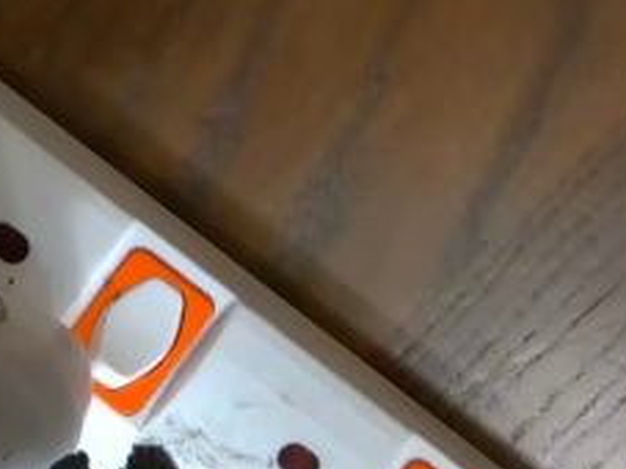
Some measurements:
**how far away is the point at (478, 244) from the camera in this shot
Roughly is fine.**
6 inches

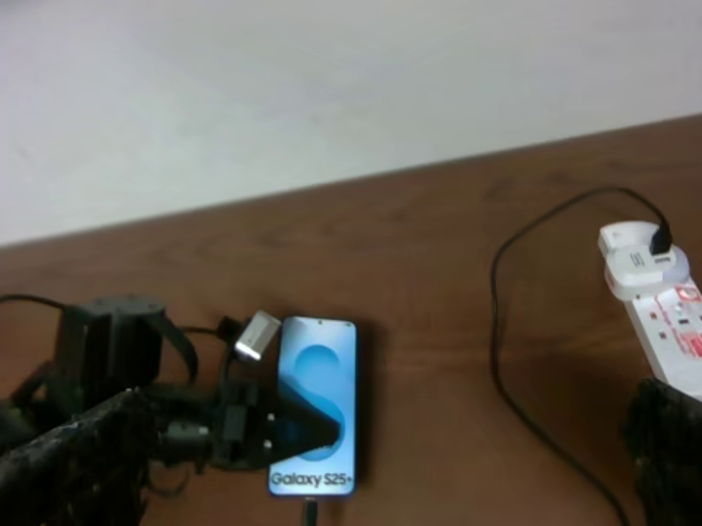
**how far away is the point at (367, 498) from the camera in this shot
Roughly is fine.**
17 inches

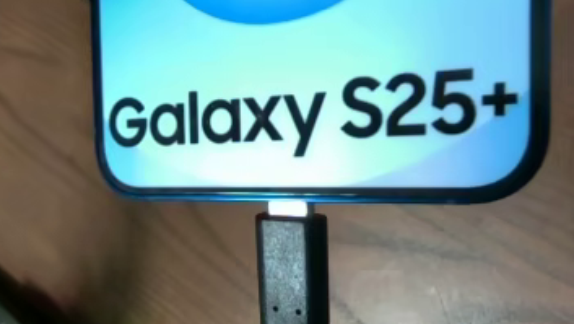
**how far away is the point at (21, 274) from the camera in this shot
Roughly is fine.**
18 inches

